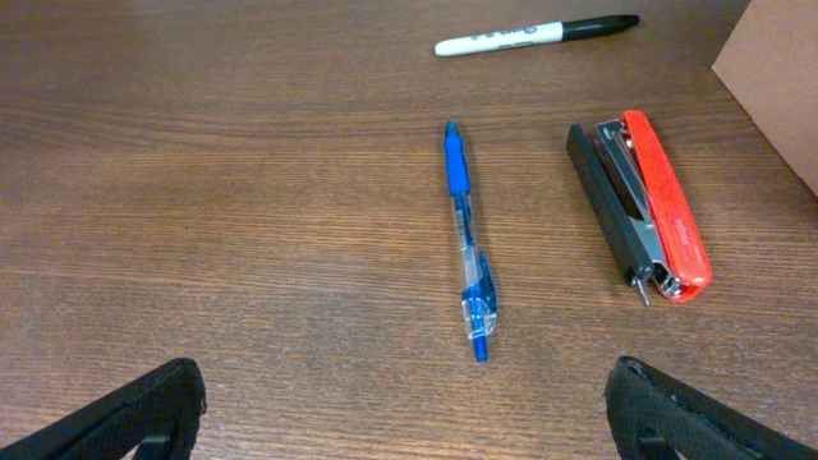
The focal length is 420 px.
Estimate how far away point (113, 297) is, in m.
0.235
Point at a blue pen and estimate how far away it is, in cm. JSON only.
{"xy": [478, 298], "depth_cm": 19.3}
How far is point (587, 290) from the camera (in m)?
0.198
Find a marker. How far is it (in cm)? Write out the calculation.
Position in the image: (552, 32)
Opposite edges: (434, 48), (638, 21)
Size in the image = sqrt((638 - 434)^2 + (48 - 21)^2) = 206 px
Real size: about 13.8 cm
Depth = focal length * real size / size in the image = 420 * 13.8 / 206 = 28.1 cm
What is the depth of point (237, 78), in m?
0.321
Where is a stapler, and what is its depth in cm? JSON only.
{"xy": [623, 166], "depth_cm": 20.7}
